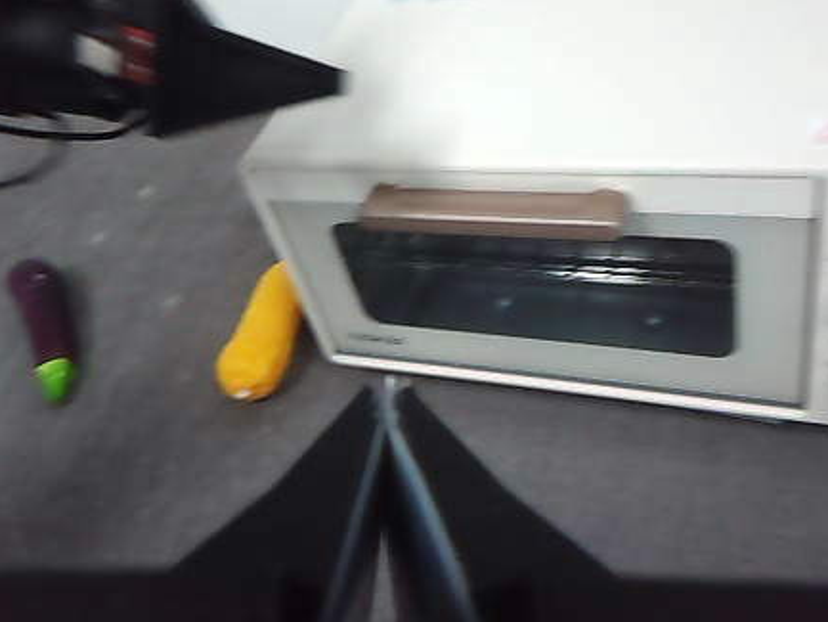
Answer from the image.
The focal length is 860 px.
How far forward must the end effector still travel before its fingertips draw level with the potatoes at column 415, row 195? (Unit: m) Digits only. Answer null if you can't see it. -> null
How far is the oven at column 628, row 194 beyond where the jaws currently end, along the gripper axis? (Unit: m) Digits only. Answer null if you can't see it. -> 0.271
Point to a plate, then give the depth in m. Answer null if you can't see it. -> null
